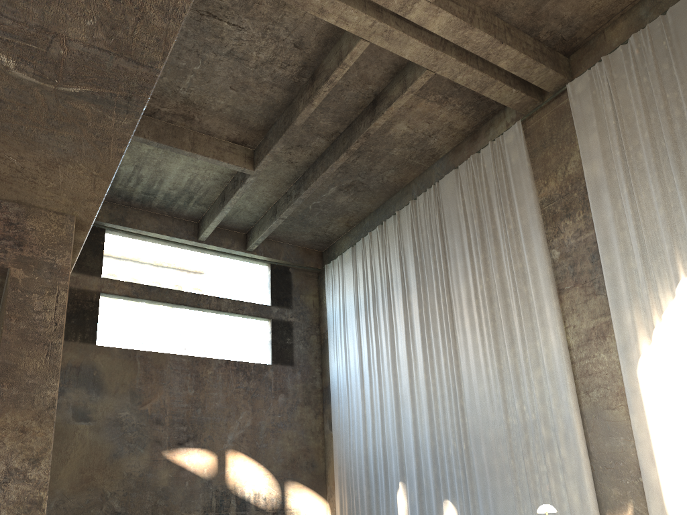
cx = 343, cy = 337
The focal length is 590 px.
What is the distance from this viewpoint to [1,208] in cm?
486

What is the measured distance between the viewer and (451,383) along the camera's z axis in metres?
12.4

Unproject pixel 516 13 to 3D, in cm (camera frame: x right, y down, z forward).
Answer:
(297, -555, 1011)

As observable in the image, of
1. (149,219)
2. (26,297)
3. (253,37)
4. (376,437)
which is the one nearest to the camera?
(26,297)

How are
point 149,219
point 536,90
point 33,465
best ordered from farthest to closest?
point 149,219 > point 536,90 > point 33,465

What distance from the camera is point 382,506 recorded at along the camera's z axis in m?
13.9

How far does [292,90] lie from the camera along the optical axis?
38.1ft

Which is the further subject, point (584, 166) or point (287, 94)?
point (287, 94)

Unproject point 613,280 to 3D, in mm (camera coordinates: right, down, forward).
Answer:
(4381, -918, 9566)

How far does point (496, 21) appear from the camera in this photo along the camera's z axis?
10.1m

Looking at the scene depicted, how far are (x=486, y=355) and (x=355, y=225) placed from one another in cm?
677

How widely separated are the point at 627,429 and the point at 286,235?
36.2ft

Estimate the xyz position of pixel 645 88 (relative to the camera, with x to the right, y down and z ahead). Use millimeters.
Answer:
(4872, -4025, 9524)

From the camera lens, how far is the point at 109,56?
3.49 metres

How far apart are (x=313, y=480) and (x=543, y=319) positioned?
27.5 feet

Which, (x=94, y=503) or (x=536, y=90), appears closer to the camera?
(x=536, y=90)

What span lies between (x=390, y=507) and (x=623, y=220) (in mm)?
8014

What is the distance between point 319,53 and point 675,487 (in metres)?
9.26

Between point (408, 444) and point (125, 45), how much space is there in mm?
11192

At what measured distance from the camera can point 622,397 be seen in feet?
30.7

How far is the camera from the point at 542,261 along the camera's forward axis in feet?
35.5

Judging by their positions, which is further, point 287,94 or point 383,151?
point 383,151

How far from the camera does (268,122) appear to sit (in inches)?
491
